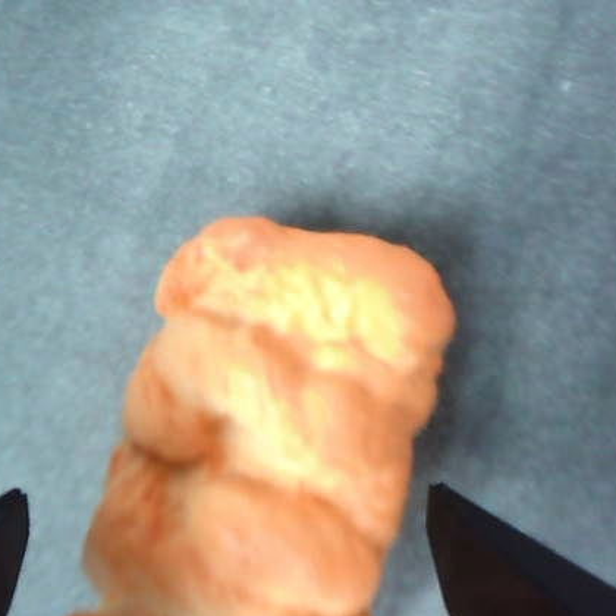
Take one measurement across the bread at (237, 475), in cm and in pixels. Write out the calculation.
True size ≈ 5.6 cm
Endpoints: (117, 448), (402, 514)
Size in the image = √((402 − 117)² + (514 − 448)²) = 293 px
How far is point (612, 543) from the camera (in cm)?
13.7
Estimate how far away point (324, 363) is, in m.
0.11
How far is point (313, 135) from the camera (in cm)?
15.3
